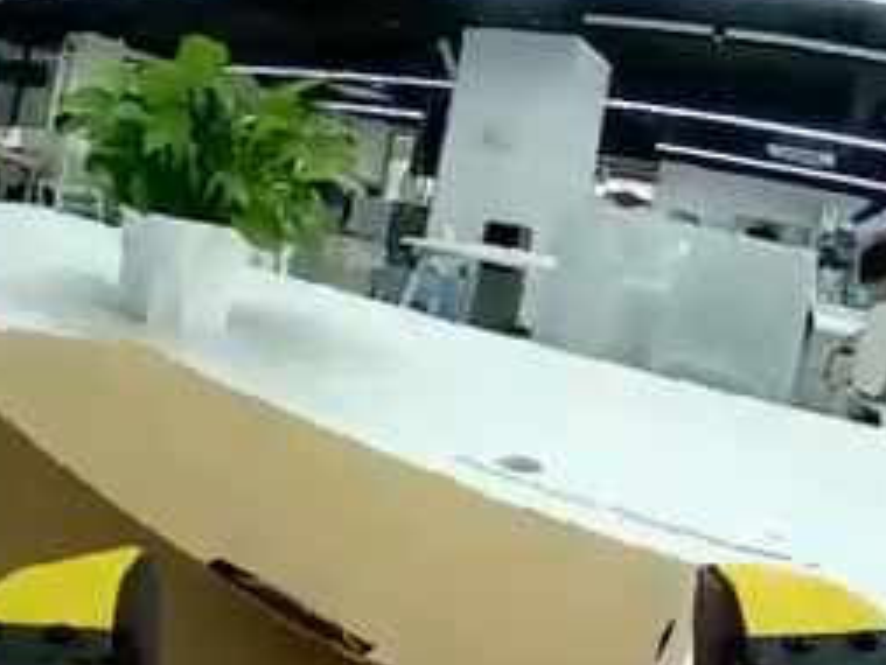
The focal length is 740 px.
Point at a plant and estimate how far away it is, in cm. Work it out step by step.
Pixel: (197, 141)
Endpoints: (187, 214), (231, 70)
Size in the image = sqrt((231 - 187)^2 + (214 - 70)^2) = 151 px
True size: about 16.8 cm
Distance = focal length * true size / size in the image = 740 * 16.8 / 151 = 82.3 cm
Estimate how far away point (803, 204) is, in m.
4.798
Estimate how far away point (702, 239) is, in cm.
119.1
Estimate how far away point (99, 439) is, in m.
0.197
